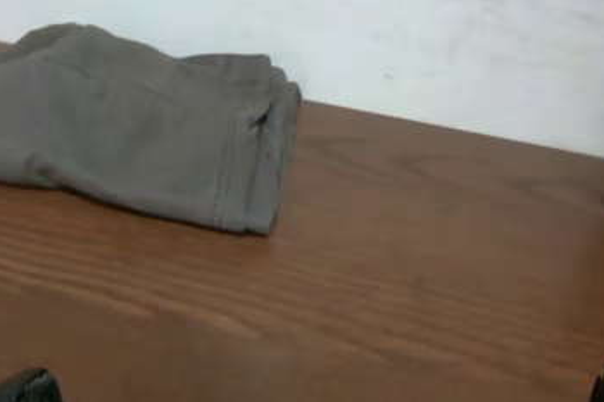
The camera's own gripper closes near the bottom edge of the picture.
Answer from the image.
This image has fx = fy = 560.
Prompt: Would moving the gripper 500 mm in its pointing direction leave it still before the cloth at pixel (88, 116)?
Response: Nope

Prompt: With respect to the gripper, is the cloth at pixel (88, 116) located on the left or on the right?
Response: Left

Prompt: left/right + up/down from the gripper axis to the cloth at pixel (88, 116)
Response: Left by 183 mm; down by 60 mm

